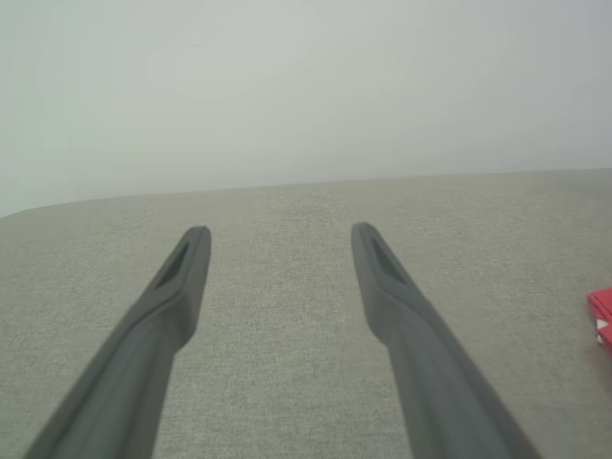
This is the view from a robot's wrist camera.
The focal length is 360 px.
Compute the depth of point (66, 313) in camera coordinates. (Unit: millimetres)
270 millimetres
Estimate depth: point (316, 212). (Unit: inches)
14.9 inches
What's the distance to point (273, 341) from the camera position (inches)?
9.4 inches
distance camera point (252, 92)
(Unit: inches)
21.9 inches
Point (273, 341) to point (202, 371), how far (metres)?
0.047 metres
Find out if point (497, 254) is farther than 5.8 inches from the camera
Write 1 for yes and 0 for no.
1
